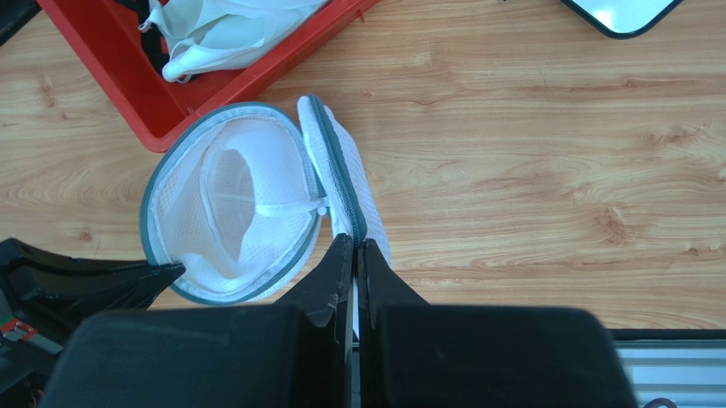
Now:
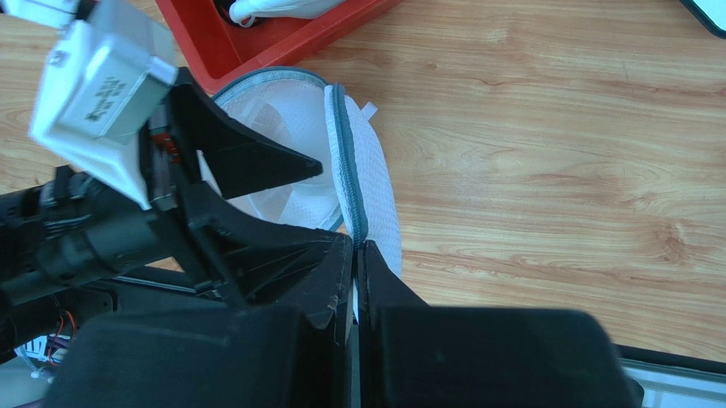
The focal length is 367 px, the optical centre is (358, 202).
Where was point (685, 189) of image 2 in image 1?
[614, 175]
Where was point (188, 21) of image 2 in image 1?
[125, 85]
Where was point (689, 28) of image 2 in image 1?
[588, 32]
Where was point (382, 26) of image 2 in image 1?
[315, 64]
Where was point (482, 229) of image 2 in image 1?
[440, 240]
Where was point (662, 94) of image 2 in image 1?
[577, 92]
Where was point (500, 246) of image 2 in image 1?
[459, 253]
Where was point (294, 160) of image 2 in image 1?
moved
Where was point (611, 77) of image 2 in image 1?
[530, 83]
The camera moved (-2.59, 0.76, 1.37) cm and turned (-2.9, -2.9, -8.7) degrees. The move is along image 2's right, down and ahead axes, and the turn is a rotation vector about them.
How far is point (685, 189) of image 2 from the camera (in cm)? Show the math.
Match in image 1: (614, 175)
Lens distortion: small
With the camera's turn undone = (614, 175) rotated by (2.9, 2.9, 8.7) degrees = (646, 197)
Shift in x = 646 - 685 = -39 px
Pixels from centre = 646 - 358 = 288 px
Depth = (focal length * move right - pixels from centre * move ahead) / shift = (367 * (-2.59) - 288 * 1.37) / (-39) = (-950.53 - 394.56) / (-39) = -1345.09 / (-39) = 34.5 cm
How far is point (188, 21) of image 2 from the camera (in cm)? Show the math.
Match in image 1: (125, 85)
Lens distortion: small
With the camera's turn undone = (125, 85) rotated by (2.9, 2.9, 8.7) degrees = (167, 36)
Shift in x = 167 - 188 = -21 px
Pixels from centre = 167 - 358 = -191 px
Depth = (focal length * move right - pixels from centre * move ahead) / shift = (367 * (-2.59) - (-191) * 1.37) / (-21) = (-950.53 - (-261.67)) / (-21) = -688.86 / (-21) = 32.8 cm
